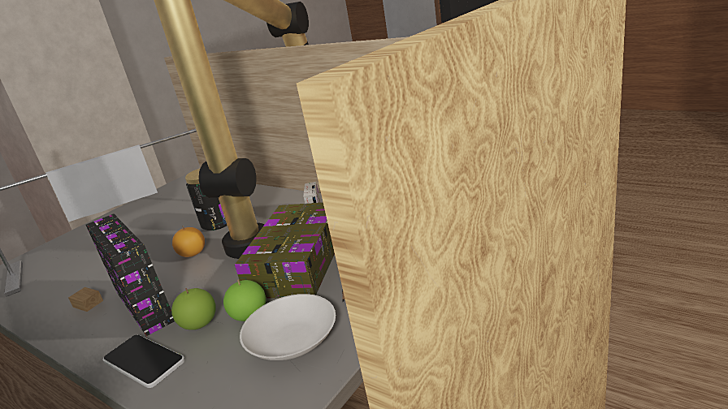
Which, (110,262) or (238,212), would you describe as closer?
(110,262)

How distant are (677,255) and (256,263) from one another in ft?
5.29

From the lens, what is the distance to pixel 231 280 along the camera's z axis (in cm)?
100.7

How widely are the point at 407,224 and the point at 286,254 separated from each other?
62.7cm

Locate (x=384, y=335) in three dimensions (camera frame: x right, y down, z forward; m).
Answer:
(0.012, 0.079, 0.301)

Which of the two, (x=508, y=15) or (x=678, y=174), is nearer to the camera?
(x=508, y=15)

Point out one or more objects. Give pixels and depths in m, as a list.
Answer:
- bowl (288, 327): 0.833 m
- box (131, 273): 0.840 m
- phone (144, 360): 0.811 m

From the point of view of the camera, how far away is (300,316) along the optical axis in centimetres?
84.9

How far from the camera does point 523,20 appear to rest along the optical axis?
1.390 feet

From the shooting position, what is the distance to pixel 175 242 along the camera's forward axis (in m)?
1.10

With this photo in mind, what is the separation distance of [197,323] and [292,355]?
216 mm

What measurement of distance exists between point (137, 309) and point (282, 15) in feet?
2.59

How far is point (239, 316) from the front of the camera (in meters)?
0.84

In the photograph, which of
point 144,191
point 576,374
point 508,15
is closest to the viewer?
point 508,15

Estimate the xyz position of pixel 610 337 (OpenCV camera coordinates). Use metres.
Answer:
(0.741, 0.402, 1.510)

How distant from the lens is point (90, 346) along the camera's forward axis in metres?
0.89

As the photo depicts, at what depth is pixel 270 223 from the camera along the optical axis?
103.4cm

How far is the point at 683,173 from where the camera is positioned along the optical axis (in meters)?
2.36
